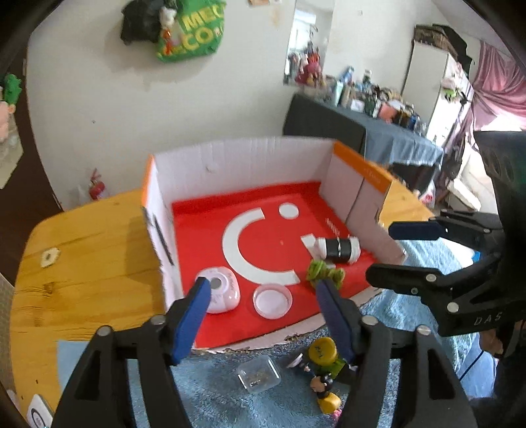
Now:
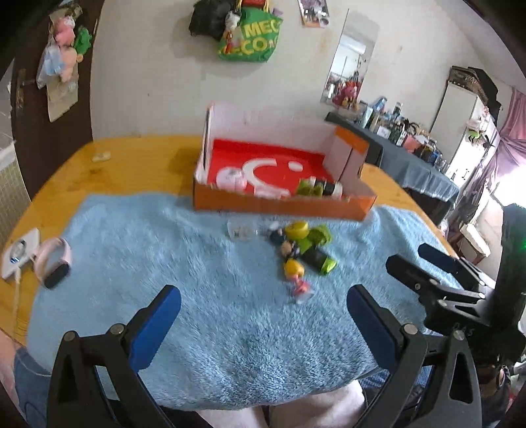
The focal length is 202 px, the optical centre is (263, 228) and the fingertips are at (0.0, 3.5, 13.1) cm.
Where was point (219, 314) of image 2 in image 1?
out of view
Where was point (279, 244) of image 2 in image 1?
[307, 377]
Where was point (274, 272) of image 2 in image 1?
[309, 412]
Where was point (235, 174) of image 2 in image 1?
[221, 289]
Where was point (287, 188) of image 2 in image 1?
[292, 269]
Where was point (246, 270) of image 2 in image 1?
[280, 423]
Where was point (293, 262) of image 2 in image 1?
[328, 399]
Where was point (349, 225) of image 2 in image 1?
[376, 299]
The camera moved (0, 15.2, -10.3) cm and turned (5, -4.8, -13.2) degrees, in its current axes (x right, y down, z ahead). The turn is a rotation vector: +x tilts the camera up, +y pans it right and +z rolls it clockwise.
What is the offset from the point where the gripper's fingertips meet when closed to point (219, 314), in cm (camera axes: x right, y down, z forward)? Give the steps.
Match in image 1: out of view, so can't triangulate
Depth by eye: about 17.3 cm
Right of the camera: about -4.1 cm
Down from the camera: about 8.1 cm
Offset = (right, down, depth) - fingertips = (-4.1, 8.1, 17.3) - (0.0, 3.5, 13.1) = (-4.1, 4.6, 4.2) cm
Between the fingers? no
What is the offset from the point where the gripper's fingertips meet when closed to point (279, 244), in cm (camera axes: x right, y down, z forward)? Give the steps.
Match in image 1: (307, 377)
Lens distortion: too large to triangulate
Depth by eye: about 24.6 cm
Right of the camera = (x - centre x) * depth / focal length = (279 - 263) * 24.6 / 202 = 1.9 cm
Down from the camera = (y - centre y) * depth / focal length = (244 - 228) * 24.6 / 202 = 1.9 cm
Offset = (right, down, depth) - fingertips = (1.9, 1.9, 24.6) - (0.0, 3.5, 13.1) = (1.9, -1.6, 11.5) cm
Between the fingers? no
